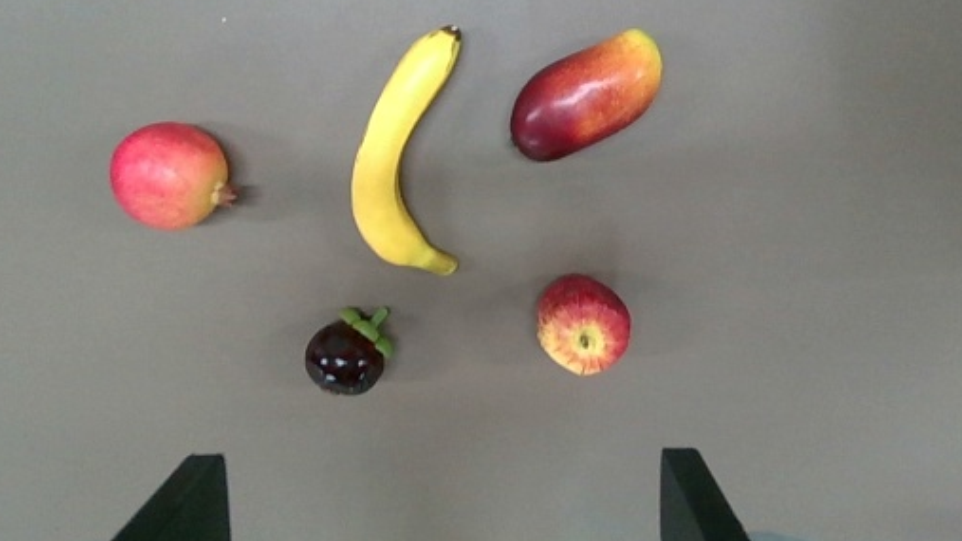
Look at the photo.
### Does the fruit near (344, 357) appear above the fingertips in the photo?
Yes.

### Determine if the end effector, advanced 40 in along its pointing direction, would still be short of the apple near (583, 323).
No.

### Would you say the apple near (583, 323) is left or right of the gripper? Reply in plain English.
The apple near (583, 323) lies to the gripper's right.

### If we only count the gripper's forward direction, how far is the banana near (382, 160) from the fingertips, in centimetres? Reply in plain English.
The approach depth from the fingertips to the banana near (382, 160) is about 38.1 cm.

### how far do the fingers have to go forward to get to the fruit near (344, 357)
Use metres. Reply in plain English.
The fruit near (344, 357) lies ahead of the gripper tips, along the gripper axis, by 0.384 m.

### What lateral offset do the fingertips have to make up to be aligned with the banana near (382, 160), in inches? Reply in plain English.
The lateral move that lines the hand up with the banana near (382, 160) is 2.9 in left.

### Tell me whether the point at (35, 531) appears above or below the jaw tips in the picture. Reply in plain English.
In the picture, the point at (35, 531) is below the jaw tips.

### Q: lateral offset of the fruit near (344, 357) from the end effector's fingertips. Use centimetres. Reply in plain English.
Taken left-right from the claw, the fruit near (344, 357) is located 10.5 cm left.

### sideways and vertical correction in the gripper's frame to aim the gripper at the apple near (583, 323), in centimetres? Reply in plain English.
The in-plane displacement from the gripper axis to the apple near (583, 323) amounts to 7.4 cm right and 6.8 cm down.

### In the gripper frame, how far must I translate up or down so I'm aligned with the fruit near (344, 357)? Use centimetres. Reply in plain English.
The up/down move of the end effector in its own frame that lines it up with the fruit near (344, 357) is 9.8 cm down.

